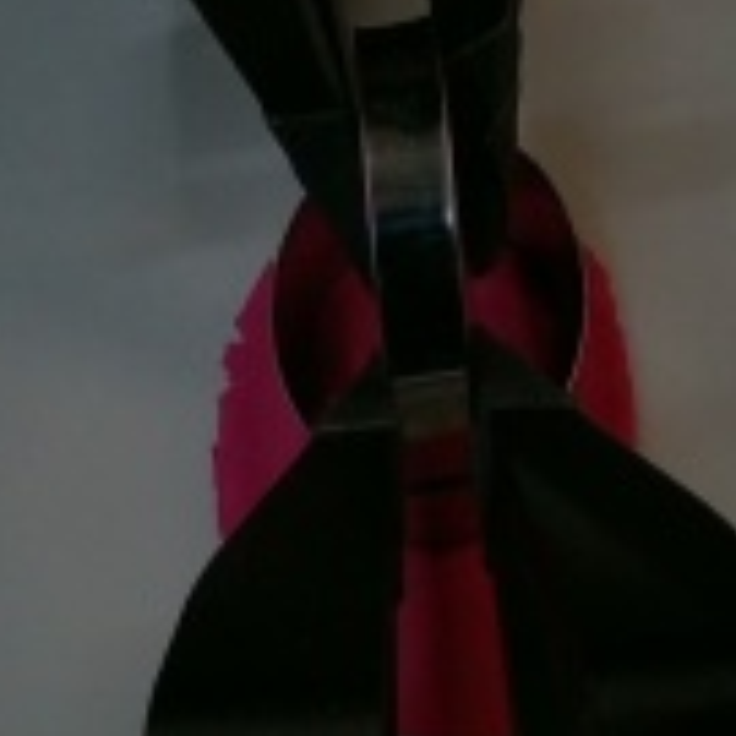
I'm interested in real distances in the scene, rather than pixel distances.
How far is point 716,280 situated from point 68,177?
0.466 feet

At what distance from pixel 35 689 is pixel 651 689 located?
0.441 feet

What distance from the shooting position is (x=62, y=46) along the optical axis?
0.204m

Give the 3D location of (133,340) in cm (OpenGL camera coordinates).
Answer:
(-5.0, 0.5, -18.4)

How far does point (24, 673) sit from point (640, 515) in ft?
0.417

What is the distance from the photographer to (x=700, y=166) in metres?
0.169

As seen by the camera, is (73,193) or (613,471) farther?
(73,193)

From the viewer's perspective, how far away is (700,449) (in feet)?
0.513

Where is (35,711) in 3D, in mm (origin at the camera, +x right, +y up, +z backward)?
(-65, -50, -169)

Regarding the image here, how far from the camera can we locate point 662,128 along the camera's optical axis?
0.172m

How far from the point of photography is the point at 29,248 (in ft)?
0.632

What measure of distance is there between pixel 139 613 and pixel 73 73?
3.82 inches

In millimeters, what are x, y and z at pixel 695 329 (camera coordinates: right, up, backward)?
(63, 6, -162)

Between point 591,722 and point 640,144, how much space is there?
118 mm

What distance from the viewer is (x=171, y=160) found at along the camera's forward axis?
193 mm

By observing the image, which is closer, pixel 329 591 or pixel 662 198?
pixel 329 591

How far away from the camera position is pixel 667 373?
6.31 inches

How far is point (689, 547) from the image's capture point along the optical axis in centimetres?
9.2

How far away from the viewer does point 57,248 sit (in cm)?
19.2
